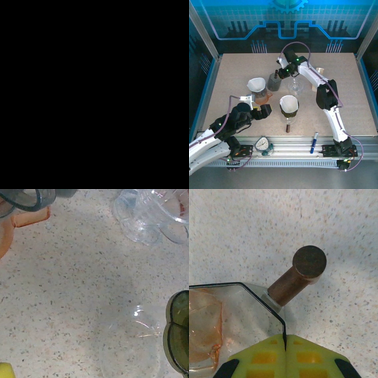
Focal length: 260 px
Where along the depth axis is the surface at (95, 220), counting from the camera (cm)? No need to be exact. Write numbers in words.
Thirty-six centimetres
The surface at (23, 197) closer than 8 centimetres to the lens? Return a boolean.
False
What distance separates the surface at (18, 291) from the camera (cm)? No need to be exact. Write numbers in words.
Twenty-eight centimetres
